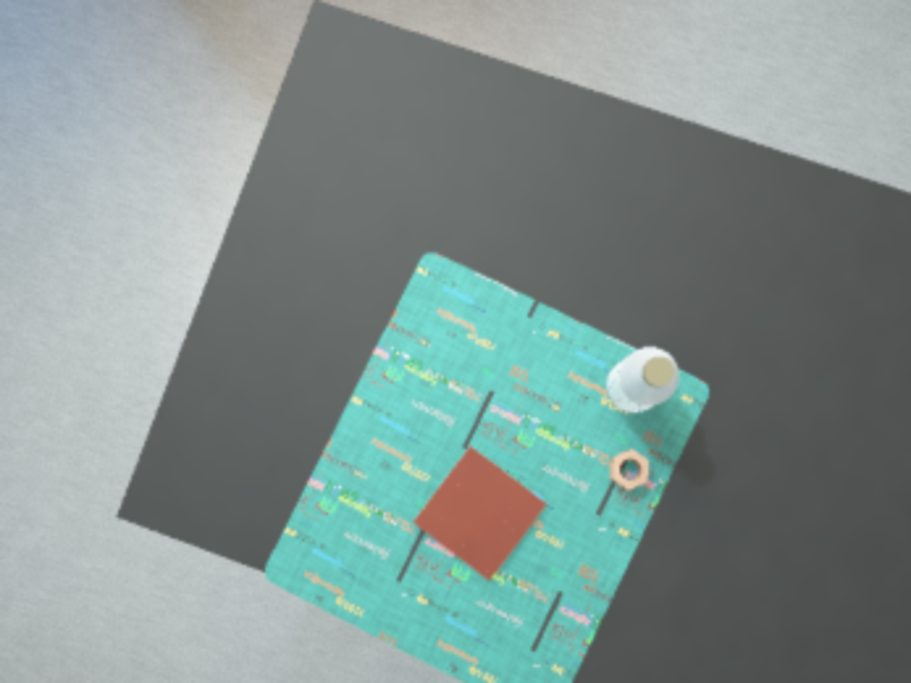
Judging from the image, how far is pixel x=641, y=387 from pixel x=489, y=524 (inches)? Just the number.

9.3

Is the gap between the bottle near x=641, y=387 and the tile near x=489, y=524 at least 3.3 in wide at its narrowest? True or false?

true

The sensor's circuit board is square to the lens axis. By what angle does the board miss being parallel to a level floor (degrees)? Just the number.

9

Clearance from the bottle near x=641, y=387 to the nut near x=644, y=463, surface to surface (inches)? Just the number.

1.7

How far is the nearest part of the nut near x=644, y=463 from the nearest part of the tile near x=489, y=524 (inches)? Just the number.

3.0

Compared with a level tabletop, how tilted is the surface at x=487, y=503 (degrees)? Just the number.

0

